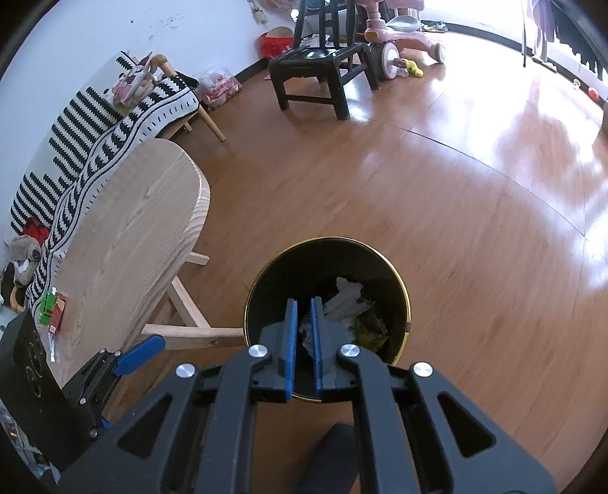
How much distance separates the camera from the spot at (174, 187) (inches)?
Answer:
9.7 in
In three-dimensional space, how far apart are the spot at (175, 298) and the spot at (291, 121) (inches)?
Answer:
37.5 in
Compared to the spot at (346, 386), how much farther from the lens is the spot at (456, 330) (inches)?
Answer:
14.8 in
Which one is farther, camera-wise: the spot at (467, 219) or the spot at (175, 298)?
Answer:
The spot at (467, 219)
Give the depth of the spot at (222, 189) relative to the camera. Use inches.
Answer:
37.2 in
